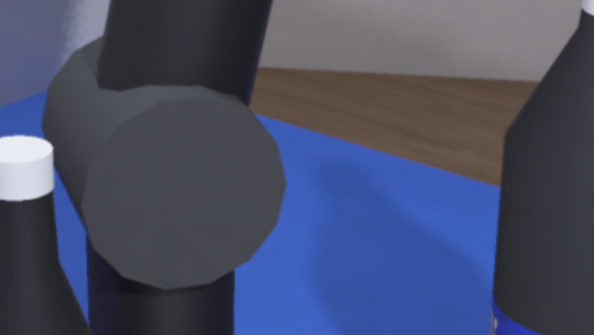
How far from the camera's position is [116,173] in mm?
753

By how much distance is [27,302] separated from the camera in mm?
716

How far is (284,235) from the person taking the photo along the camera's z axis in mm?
1186

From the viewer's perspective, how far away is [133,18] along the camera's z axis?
0.763 meters

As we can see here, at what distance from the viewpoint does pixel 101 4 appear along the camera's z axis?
147.6 centimetres

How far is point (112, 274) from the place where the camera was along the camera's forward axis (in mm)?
806

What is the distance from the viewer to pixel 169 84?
30.10 inches

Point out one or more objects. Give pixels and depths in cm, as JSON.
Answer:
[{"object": "bottle", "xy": [589, 278], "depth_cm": 70.8}]

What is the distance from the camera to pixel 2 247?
711 mm
